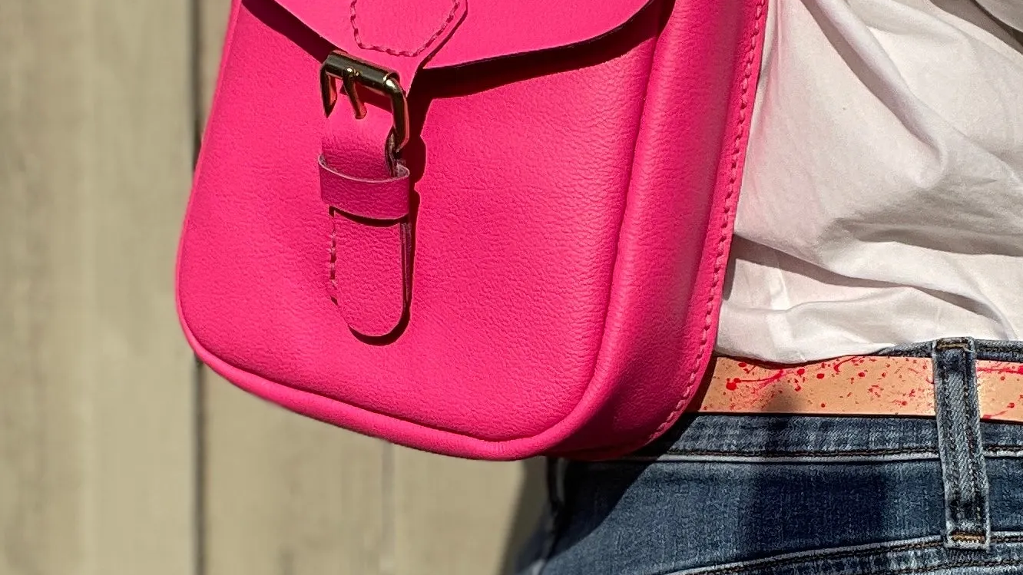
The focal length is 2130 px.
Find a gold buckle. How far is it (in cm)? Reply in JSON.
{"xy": [362, 81], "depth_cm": 60.3}
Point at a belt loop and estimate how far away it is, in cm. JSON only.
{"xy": [961, 444], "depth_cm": 59.0}
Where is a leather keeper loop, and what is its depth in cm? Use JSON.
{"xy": [367, 196], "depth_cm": 60.1}
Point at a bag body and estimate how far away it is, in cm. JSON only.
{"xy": [478, 100], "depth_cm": 60.1}
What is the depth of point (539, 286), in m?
0.586
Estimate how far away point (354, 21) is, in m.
0.612
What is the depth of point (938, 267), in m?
0.606
